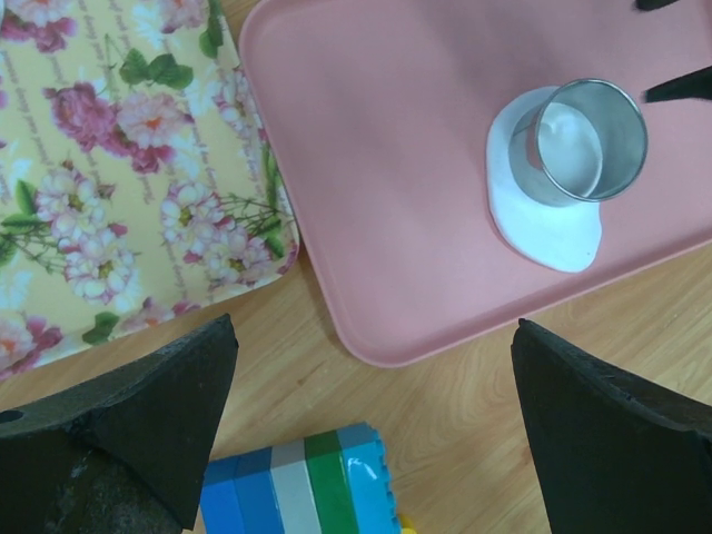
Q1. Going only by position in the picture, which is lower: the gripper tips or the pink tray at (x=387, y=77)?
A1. The gripper tips

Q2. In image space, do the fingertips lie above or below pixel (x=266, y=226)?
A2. Below

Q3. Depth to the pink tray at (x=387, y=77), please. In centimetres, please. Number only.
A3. 28.5

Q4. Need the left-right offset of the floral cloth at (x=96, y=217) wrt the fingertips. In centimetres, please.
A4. left: 15.3

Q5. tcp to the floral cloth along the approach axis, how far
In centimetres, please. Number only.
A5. 10.6

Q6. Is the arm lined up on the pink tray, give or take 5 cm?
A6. Yes

